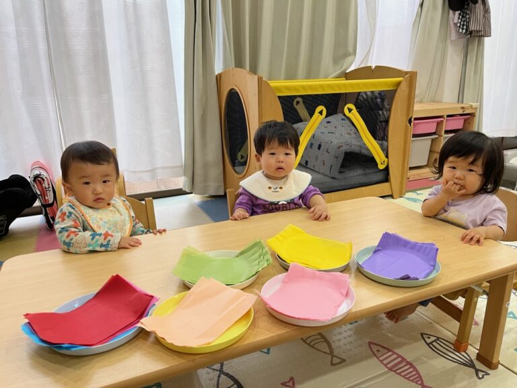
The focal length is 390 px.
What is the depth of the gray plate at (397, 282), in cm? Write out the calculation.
Edges: (354, 257), (436, 277)
Real size ≈ 19.3 cm
Size in the image = sqrt((436 - 354)^2 + (277 - 257)^2) = 84 px
Depth = focal length * real size / size in the image = 390 * 19.3 / 84 = 89.6 cm
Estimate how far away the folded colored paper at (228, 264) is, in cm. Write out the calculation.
Edges: (173, 270), (271, 261)
Real size ≈ 24.2 cm
Size in the image = sqrt((271 - 173)^2 + (270 - 261)^2) = 98 px
Depth = focal length * real size / size in the image = 390 * 24.2 / 98 = 96.3 cm
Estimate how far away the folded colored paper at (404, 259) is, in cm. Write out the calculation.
Edges: (372, 251), (435, 266)
Real size ≈ 16.5 cm
Size in the image = sqrt((435 - 372)^2 + (266 - 251)^2) = 65 px
Depth = focal length * real size / size in the image = 390 * 16.5 / 65 = 99.0 cm
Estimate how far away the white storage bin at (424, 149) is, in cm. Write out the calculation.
Edges: (422, 136), (422, 166)
Real size ≈ 25.3 cm
Size in the image = 166 - 136 = 30 px
Depth = focal length * real size / size in the image = 390 * 25.3 / 30 = 328.9 cm
